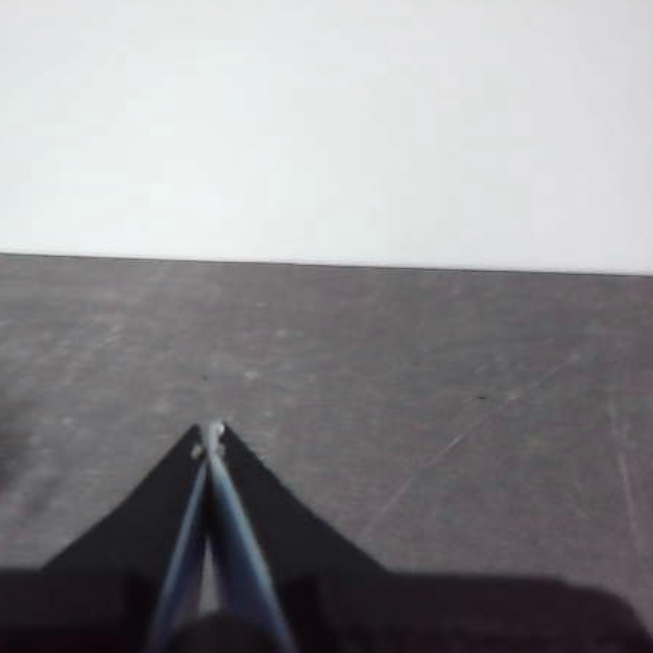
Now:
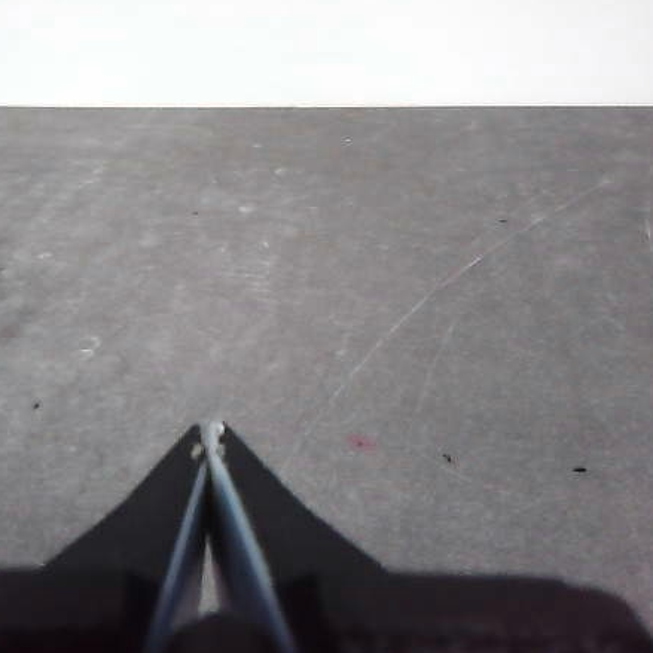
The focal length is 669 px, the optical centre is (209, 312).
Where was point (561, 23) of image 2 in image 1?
[533, 200]
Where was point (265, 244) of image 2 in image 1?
[268, 414]
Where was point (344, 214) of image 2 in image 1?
[339, 384]
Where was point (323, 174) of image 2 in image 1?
[320, 339]
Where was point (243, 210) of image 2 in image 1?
[248, 376]
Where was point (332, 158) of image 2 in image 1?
[328, 321]
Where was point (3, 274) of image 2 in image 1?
[31, 441]
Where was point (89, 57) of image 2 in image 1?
[110, 214]
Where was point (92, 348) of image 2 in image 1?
hidden
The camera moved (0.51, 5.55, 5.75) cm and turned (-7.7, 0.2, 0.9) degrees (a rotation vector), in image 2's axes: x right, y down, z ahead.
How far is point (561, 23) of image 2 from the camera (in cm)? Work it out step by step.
Match in image 1: (533, 200)
Lens distortion: small
With the camera's turn undone = (533, 200) rotated by (7.7, -0.2, -0.9) degrees = (538, 100)
Parallax in y = 100 - 23 = 77 px
Pixels from centre = 100 - 312 = -212 px
Depth = (focal length · move down - pixels from centre · move ahead) / parallax = (669 · 5.55 - (-212) · 5.75) / 77 = (3712.95 - (-1219)) / 77 = 4931.95 / 77 = 64.1 cm
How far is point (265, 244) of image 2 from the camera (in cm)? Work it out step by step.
Match in image 1: (268, 414)
Lens distortion: small
With the camera's turn undone = (268, 414) rotated by (7.7, -0.2, -0.9) degrees = (266, 322)
Parallax in y = 322 - 244 = 78 px
Pixels from centre = 322 - 312 = 10 px
Depth = (focal length · move down - pixels from centre · move ahead) / parallax = (669 · 5.55 - 10 · 5.75) / 78 = (3712.95 - 57.5) / 78 = 3655.45 / 78 = 46.9 cm
